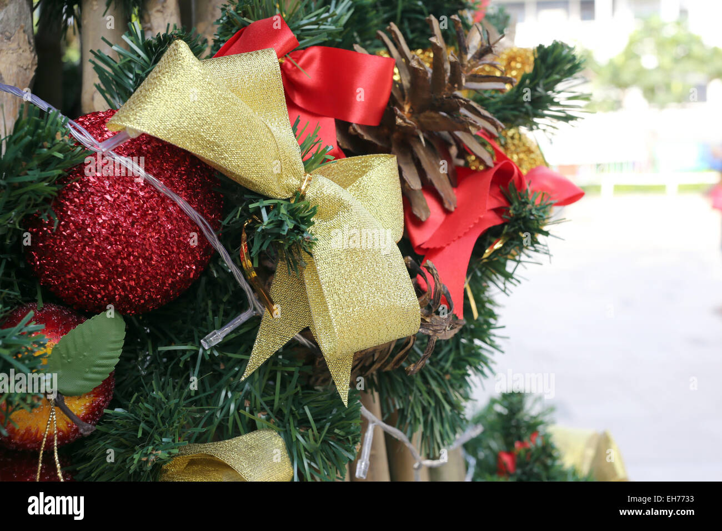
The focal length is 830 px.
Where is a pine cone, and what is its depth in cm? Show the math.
Position in the image: (432, 112)
Edges: (404, 193), (461, 21)
Apparent size = sqrt((461 - 404)**2 + (193 - 21)**2) = 181 px
Actual size ~ 8.3 cm
Depth = focal length * actual size / apparent size = 830 * 8.3 / 181 = 38.1 cm
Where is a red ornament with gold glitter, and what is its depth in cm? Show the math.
Position in the image: (125, 227)
Edges: (55, 293), (197, 159)
Apparent size = sqrt((197 - 55)**2 + (293 - 159)**2) = 195 px
Actual size ~ 7.6 cm
Depth = focal length * actual size / apparent size = 830 * 7.6 / 195 = 32.3 cm
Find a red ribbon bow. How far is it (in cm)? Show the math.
Position in the image: (476, 216)
Edges: (421, 281), (545, 167)
Apparent size = sqrt((545 - 421)**2 + (281 - 167)**2) = 168 px
Actual size ~ 7.9 cm
Depth = focal length * actual size / apparent size = 830 * 7.9 / 168 = 39.0 cm
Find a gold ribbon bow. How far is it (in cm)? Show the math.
Position in the image: (272, 168)
Edges: (174, 43), (394, 338)
Apparent size = sqrt((394 - 174)**2 + (338 - 43)**2) = 368 px
Actual size ~ 14.5 cm
Depth = focal length * actual size / apparent size = 830 * 14.5 / 368 = 32.7 cm
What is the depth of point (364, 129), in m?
0.38
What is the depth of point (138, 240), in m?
0.32
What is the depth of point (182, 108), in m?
0.30
